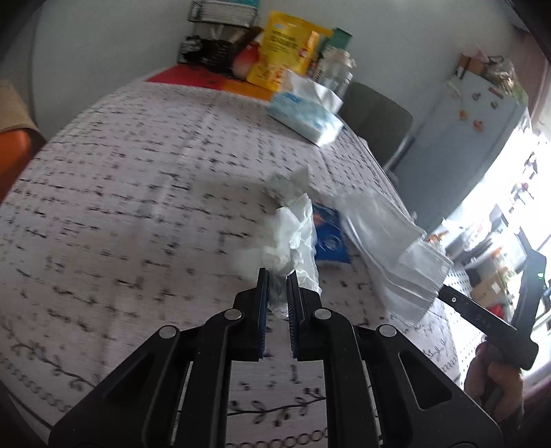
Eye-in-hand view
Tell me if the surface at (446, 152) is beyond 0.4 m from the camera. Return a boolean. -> true
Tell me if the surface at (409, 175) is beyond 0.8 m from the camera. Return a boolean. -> true
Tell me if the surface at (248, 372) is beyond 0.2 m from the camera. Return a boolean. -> false
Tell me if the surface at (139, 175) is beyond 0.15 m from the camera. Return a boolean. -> true
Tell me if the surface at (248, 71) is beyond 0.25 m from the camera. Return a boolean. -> true
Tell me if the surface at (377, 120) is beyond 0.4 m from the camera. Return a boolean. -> true
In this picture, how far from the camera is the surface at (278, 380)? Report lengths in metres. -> 0.123
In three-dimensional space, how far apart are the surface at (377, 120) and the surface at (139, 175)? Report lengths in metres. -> 0.933
